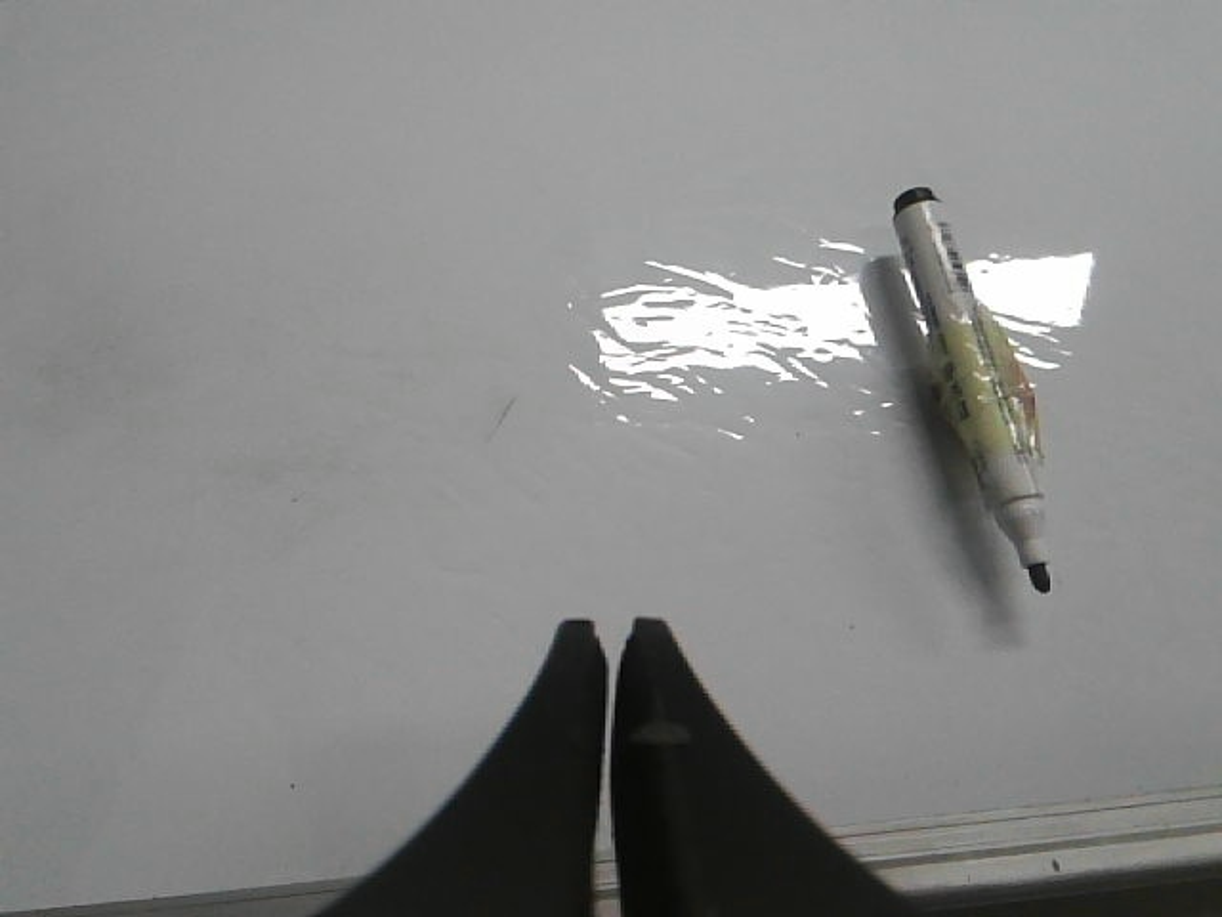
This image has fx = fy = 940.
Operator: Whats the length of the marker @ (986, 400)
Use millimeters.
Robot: Roughly 109 mm at its longest.
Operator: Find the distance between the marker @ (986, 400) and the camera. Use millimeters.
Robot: Maybe 276 mm.
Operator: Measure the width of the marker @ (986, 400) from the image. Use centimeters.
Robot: About 2.5 cm.
